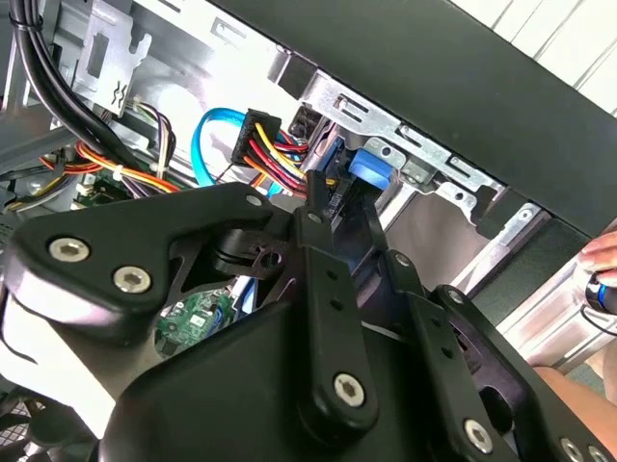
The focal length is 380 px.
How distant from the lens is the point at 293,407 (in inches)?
2.56

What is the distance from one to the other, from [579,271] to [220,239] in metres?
0.365

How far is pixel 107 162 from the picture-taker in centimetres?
22.2

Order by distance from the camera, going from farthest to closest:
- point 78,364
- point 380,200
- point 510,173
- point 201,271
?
point 380,200 → point 510,173 → point 201,271 → point 78,364

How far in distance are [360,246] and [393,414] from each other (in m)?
0.072

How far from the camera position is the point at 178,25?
122 mm

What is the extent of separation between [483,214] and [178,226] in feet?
0.384

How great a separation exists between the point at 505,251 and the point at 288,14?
12.0cm

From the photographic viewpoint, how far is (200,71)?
0.953 ft

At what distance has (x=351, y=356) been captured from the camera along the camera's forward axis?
7.2cm

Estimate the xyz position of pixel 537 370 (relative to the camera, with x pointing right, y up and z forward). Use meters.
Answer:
(0.241, -0.149, 0.397)

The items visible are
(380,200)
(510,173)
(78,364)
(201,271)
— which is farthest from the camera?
(380,200)

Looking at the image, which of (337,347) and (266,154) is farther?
(266,154)

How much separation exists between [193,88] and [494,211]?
243 mm

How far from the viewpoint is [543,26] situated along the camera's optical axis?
0.873 ft

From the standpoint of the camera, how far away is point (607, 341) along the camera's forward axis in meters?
0.383

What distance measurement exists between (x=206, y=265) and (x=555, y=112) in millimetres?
121

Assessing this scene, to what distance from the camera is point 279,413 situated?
63 millimetres

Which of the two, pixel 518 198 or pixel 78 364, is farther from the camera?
pixel 518 198

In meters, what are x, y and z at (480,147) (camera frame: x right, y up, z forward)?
(0.059, 0.028, 0.130)

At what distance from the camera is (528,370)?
99mm

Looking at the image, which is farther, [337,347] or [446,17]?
[446,17]

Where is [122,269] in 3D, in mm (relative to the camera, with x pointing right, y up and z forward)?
(-34, -7, 70)
